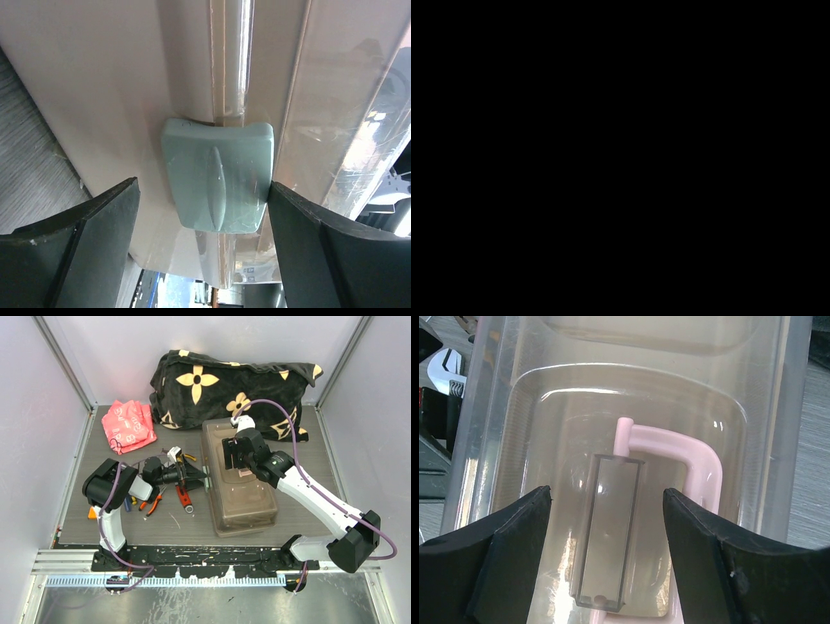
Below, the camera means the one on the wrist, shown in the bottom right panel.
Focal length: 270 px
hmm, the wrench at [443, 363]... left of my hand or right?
left

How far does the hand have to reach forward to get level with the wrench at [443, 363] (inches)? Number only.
9.8

